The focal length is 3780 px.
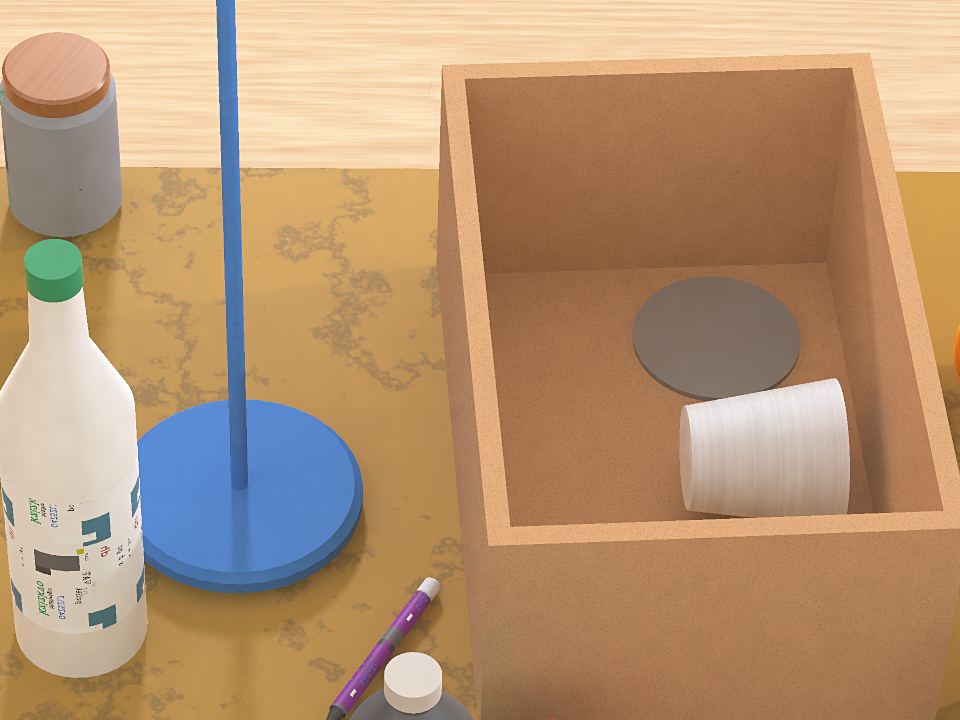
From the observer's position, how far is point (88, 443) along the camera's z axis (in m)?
2.024

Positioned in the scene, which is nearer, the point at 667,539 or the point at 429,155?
the point at 667,539

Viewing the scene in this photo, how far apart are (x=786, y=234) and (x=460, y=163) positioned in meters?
0.266

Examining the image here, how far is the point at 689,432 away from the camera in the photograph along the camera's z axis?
2.204 meters

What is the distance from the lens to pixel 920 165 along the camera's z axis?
3.349 meters

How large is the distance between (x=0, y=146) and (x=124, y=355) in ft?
3.403

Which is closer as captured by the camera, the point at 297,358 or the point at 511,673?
the point at 511,673

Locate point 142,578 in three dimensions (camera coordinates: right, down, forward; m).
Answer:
(-0.192, 0.124, 2.145)

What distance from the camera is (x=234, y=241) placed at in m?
2.101

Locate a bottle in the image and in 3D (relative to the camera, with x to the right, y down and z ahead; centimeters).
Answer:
(70, 484), at (-22.1, 6.7, 203.8)

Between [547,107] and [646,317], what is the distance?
0.159 meters

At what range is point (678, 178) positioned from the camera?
7.670 feet

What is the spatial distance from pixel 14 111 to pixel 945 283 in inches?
23.43

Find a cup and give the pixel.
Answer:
(767, 453)

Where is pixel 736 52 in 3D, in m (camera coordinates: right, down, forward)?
(0.234, -0.280, 3.445)

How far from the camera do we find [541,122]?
2295mm

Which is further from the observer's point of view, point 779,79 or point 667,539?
point 779,79

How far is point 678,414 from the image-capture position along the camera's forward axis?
2308mm

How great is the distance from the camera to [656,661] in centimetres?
209.5
